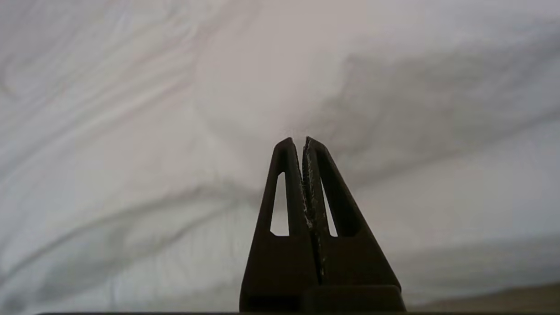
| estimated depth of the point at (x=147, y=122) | 37.6 centimetres. |
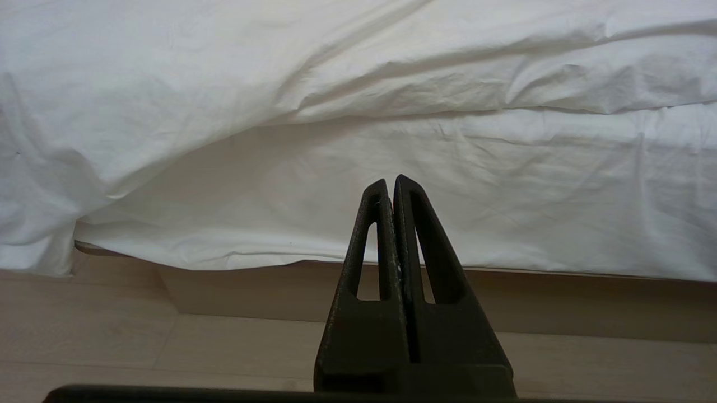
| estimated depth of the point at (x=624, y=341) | 84.3 centimetres. |
